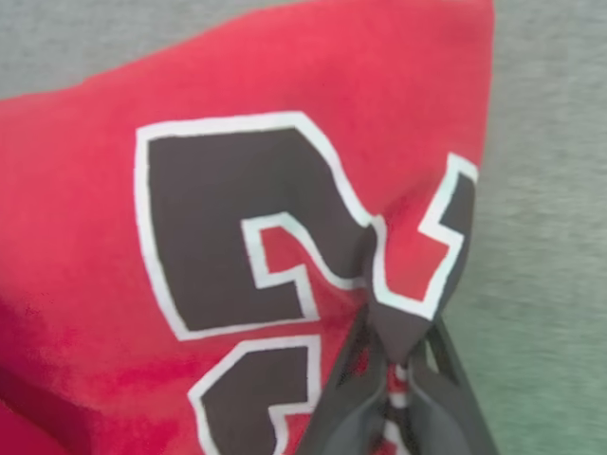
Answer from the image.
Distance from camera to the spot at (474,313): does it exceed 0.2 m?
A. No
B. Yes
A
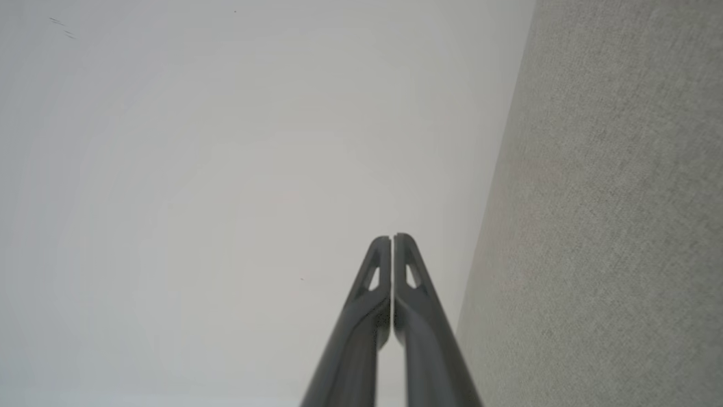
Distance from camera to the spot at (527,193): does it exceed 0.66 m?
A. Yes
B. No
B
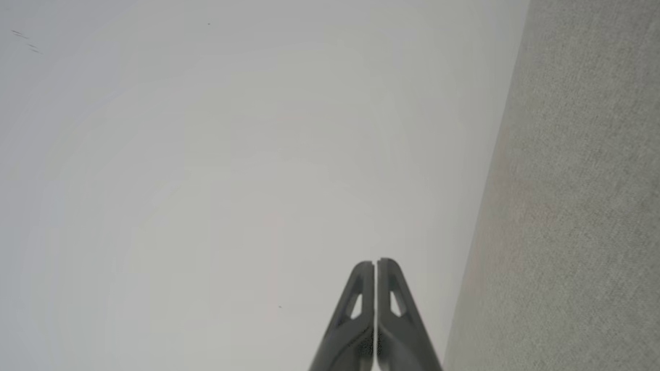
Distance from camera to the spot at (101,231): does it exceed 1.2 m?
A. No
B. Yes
A
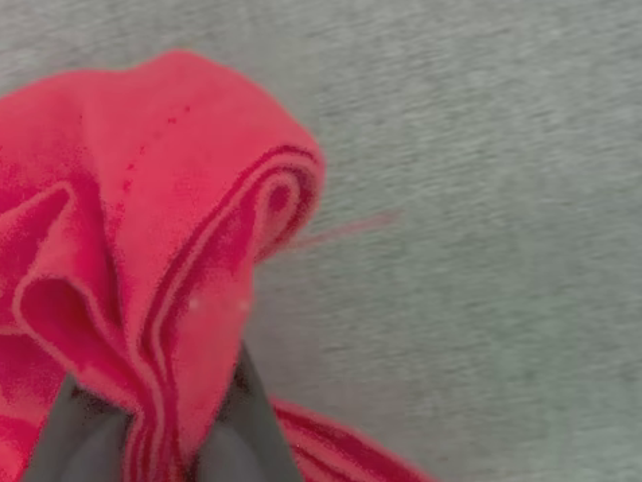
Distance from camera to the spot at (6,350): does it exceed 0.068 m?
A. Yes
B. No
A
